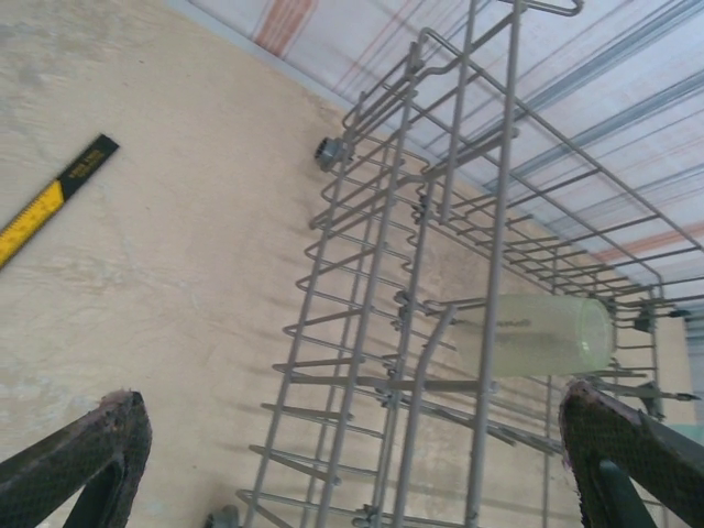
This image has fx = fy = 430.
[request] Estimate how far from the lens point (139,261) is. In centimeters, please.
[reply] around 32.8 centimeters
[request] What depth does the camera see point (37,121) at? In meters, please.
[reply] around 0.315 meters
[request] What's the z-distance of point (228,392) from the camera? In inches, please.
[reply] around 13.3 inches
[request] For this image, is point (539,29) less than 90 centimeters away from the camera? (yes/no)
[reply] yes
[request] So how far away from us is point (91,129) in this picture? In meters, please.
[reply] around 0.333 meters
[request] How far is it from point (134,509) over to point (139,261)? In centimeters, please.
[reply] around 17.4 centimeters
